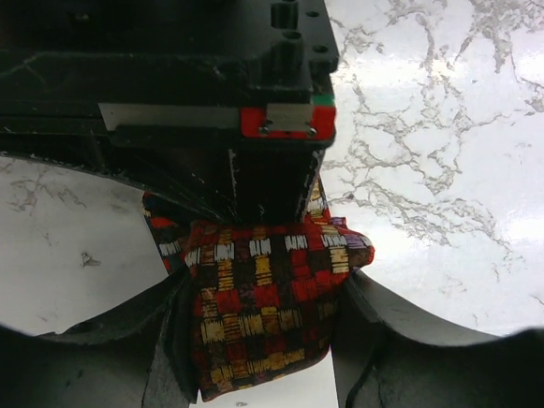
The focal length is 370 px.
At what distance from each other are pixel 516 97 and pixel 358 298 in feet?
0.453

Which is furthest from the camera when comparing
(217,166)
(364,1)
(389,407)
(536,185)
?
(536,185)

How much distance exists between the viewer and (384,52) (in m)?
0.159

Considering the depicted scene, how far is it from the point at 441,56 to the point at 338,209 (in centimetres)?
8.0

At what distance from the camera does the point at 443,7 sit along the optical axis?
0.157m

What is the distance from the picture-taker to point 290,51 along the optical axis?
0.071 meters

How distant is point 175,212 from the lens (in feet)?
0.511

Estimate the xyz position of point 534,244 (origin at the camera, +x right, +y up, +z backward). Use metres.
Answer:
(0.131, -0.020, -0.182)

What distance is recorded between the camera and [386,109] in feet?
0.535

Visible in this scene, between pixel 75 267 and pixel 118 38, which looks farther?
pixel 75 267

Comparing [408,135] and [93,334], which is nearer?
[93,334]

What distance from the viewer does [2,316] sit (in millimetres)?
163

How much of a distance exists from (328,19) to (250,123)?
0.036 meters

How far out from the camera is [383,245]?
17.4 centimetres

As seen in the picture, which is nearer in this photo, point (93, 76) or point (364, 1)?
point (93, 76)

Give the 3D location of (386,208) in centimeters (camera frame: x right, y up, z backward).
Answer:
(5.3, -0.2, -17.1)

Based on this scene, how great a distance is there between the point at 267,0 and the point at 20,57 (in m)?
0.052

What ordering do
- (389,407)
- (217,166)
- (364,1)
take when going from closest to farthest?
(389,407), (217,166), (364,1)

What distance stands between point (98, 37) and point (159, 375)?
0.067 meters

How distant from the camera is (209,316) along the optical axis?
102 mm

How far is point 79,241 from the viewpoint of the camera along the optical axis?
0.527 feet

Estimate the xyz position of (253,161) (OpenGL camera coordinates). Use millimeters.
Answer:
(-5, 12, -103)

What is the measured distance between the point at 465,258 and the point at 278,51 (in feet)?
0.507
